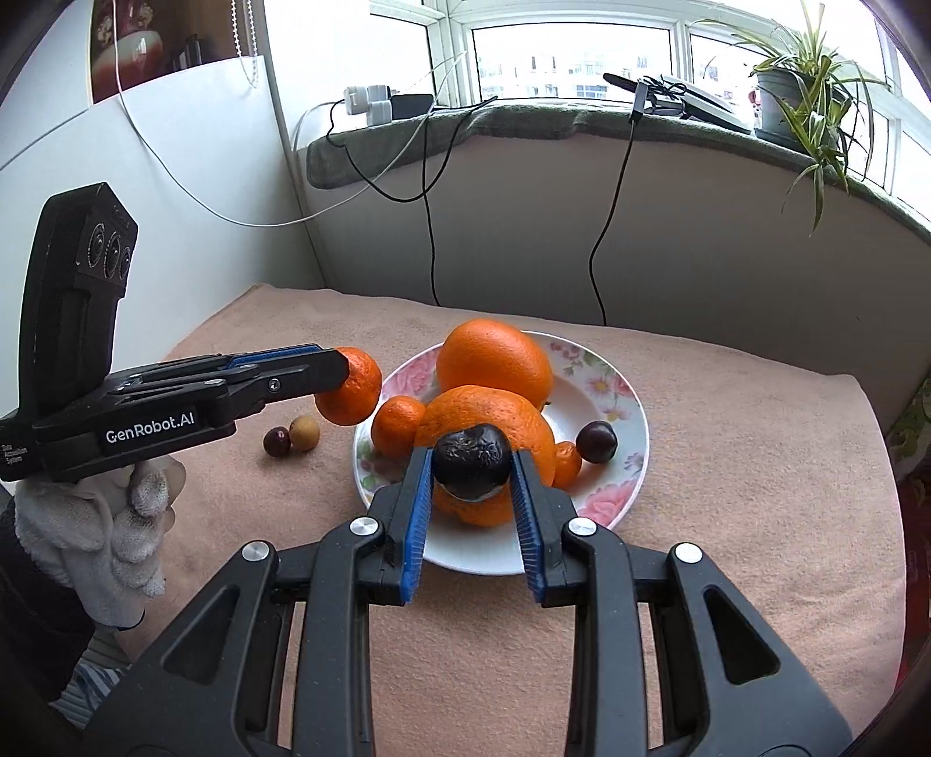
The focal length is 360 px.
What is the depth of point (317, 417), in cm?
27.5
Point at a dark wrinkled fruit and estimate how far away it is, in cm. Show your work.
Pixel: (470, 463)
Endpoints: (463, 430), (482, 499)
Size in the image = √((482 - 463)² + (499 - 430)²) = 72 px
Real size ≈ 2.4 cm
Depth = focal length · real size / size in the image = 360 · 2.4 / 72 = 12.0 cm
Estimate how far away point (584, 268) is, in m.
0.42
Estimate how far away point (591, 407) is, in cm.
22.7
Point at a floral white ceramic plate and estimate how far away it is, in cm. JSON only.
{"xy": [589, 390], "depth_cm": 23.4}
